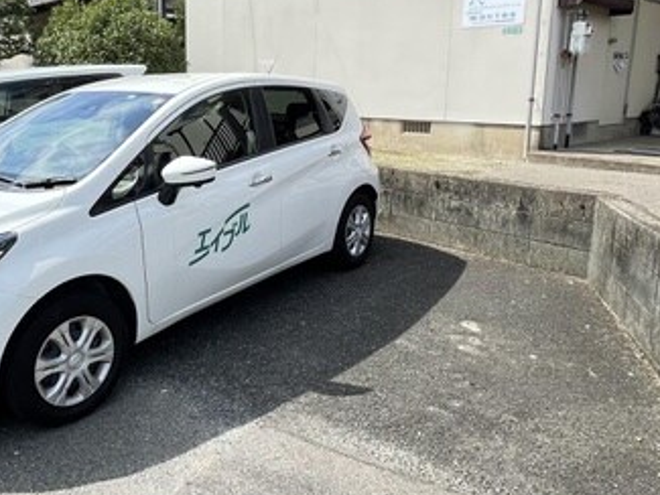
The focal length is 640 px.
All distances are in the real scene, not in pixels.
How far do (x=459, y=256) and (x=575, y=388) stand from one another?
7.29 ft

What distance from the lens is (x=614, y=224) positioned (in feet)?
15.3

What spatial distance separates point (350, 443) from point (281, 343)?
992 millimetres

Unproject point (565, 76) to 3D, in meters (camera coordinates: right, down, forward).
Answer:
(2.65, -2.05, 7.95)

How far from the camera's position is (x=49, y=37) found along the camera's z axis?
11656mm

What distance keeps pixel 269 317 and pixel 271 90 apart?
1507 mm

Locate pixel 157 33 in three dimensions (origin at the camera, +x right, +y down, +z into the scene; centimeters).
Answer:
(-320, -398, 1112)

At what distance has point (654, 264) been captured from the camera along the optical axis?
155 inches

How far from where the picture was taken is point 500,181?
5.69 meters

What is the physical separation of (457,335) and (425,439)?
1.21m

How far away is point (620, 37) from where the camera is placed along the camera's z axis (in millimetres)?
9028

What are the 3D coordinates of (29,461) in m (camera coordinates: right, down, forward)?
(-1.27, 0.90, 2.60)

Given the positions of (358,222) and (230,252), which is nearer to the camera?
(230,252)

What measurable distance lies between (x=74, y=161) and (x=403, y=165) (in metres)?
4.33

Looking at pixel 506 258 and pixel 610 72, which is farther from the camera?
pixel 610 72

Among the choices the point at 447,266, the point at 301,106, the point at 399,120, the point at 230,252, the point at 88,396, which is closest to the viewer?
the point at 88,396

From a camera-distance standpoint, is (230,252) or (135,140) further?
(230,252)

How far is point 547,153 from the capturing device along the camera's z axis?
307 inches

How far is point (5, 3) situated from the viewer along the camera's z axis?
13.1 m

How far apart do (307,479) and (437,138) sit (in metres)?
6.40

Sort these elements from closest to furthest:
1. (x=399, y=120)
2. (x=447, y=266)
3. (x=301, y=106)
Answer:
1. (x=301, y=106)
2. (x=447, y=266)
3. (x=399, y=120)

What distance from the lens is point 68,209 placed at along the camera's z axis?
2760 mm

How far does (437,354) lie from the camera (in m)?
3.88
